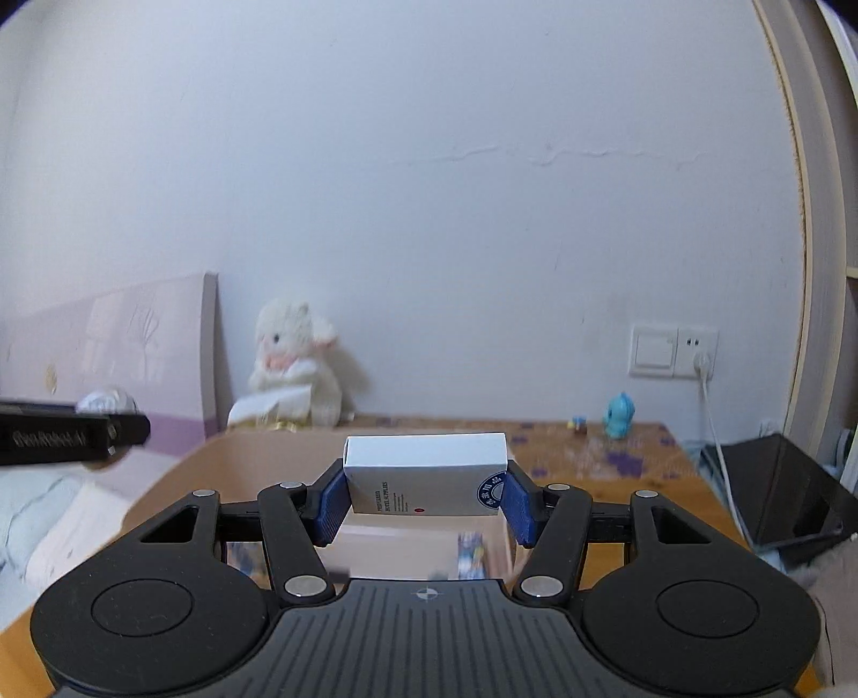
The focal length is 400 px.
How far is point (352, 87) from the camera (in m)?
0.57
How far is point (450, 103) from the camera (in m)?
0.56
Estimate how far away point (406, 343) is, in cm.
68.9
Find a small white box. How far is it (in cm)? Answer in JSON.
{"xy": [445, 473], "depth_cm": 12.4}
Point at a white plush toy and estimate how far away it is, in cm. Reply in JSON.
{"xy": [290, 337], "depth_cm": 61.5}
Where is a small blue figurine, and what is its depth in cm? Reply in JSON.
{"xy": [621, 408], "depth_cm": 58.2}
